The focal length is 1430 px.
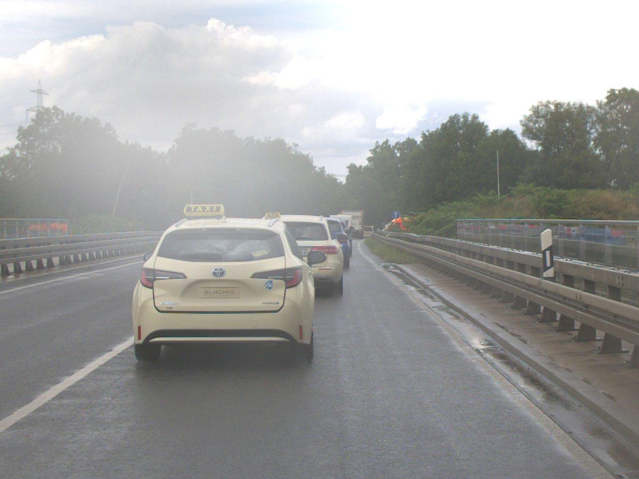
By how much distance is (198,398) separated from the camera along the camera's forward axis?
455 inches

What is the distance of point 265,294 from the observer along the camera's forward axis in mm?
13090

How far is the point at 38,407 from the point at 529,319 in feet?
30.9

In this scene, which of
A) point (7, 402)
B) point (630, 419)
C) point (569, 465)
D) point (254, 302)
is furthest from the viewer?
point (254, 302)

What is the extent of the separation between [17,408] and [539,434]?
3997 mm

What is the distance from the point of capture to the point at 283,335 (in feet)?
42.7

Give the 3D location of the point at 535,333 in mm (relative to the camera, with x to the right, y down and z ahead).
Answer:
(2561, 1107, 16950)

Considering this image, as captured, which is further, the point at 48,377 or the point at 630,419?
the point at 48,377

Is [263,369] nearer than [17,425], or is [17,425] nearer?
[17,425]

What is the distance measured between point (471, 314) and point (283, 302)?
8.59 meters

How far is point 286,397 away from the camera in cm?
1154

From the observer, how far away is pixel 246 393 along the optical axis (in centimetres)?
1209

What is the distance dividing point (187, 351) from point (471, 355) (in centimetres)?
362

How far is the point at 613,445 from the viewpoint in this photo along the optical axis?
9395 mm

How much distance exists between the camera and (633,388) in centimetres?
1166

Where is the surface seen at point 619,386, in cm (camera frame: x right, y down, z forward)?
(249, 121, 1187)

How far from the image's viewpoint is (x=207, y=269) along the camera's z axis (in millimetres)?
13080

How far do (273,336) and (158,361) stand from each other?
1174 millimetres

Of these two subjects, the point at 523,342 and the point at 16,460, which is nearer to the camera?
the point at 16,460

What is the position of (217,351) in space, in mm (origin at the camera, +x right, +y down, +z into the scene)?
(-941, 1027, 13193)

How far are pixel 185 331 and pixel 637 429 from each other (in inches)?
190

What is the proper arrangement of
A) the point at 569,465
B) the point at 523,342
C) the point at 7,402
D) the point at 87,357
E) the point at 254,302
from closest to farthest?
the point at 569,465, the point at 7,402, the point at 254,302, the point at 87,357, the point at 523,342

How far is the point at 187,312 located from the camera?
13063 mm
